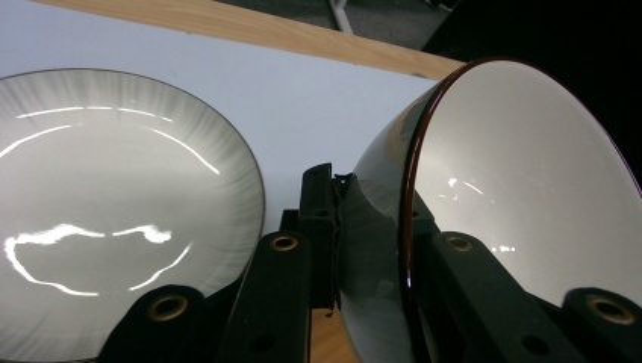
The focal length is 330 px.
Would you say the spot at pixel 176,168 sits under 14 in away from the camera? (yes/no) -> yes
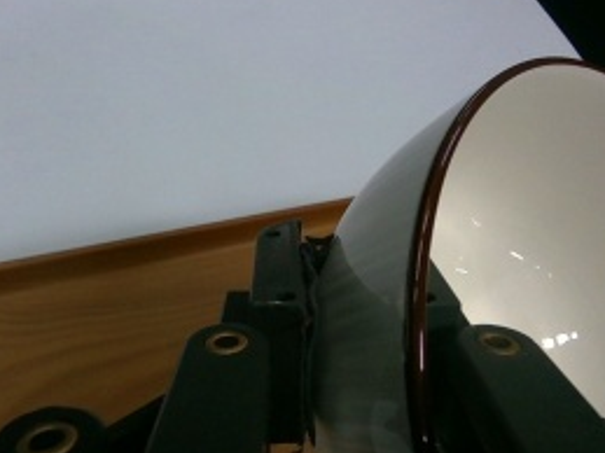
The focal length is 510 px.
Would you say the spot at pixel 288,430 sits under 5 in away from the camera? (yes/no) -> yes
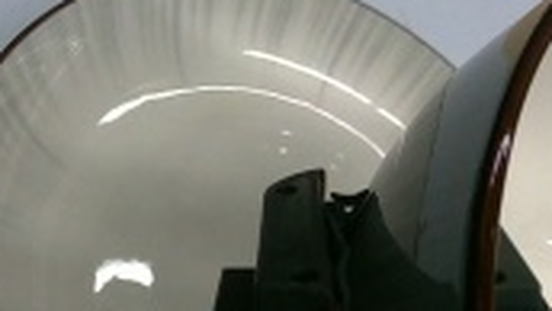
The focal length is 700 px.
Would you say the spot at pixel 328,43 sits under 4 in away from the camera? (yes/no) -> no
